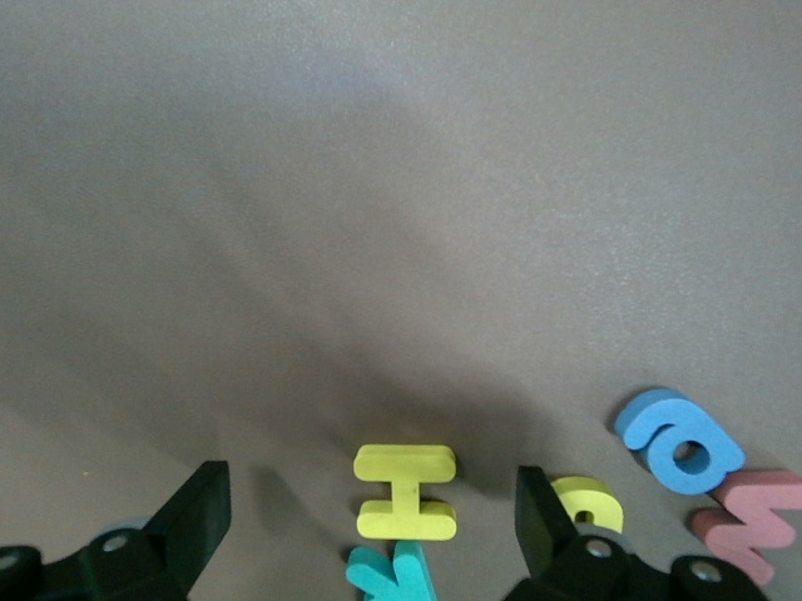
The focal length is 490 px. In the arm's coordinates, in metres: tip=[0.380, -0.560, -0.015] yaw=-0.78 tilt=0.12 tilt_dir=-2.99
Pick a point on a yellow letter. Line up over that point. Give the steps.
Yellow letter: at (405, 492)
Going straight down, the gripper lands at: (374, 489)
Error right in the image: about 0.011 m
Error up in the image: about 0.007 m
Image right, in the arm's axes = (cos(yaw), sin(yaw)) = (cos(-0.78), sin(-0.78)) = (0.711, -0.703)
Image up, in the arm's axes = (-sin(yaw), cos(yaw)) = (0.703, 0.711)
Move = error right * image right + error up * image up = 0.011 * (0.711, -0.703) + 0.007 * (0.703, 0.711) = (0.013, -0.003) m
Target = tip + move = (0.380, -0.560) + (0.013, -0.003) = (0.393, -0.563) m
Length of the move = sqrt(0.013^2 + (-0.003)^2) = 0.013 m
Lined up before the move (within 0.02 m)? 0.013 < 0.02, so yes
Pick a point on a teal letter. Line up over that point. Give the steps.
Teal letter: at (395, 576)
Going straight down, the gripper lands at: (374, 489)
Error right in the image: about 0.008 m
Error up in the image: about -0.026 m
Image right, in the arm's axes = (cos(yaw), sin(yaw)) = (cos(-0.78), sin(-0.78)) = (0.711, -0.703)
Image up, in the arm's axes = (-sin(yaw), cos(yaw)) = (0.703, 0.711)
Move = error right * image right + error up * image up = 0.008 * (0.711, -0.703) + (-0.026) * (0.703, 0.711) = (-0.013, -0.024) m
Target = tip + move = (0.380, -0.560) + (-0.013, -0.024) = (0.367, -0.584) m
Length of the move = sqrt((-0.013)^2 + (-0.024)^2) = 0.027 m
Lined up before the move (within 0.02 m)? 0.027 >= 0.02, so no
